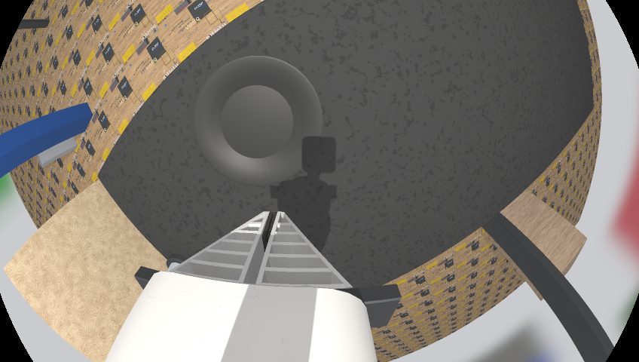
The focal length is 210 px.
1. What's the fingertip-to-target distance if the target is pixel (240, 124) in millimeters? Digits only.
265
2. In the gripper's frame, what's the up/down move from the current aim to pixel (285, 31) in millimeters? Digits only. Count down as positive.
-159
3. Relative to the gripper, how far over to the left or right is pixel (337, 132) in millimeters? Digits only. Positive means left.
-58
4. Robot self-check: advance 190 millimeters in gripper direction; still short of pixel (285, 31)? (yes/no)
yes
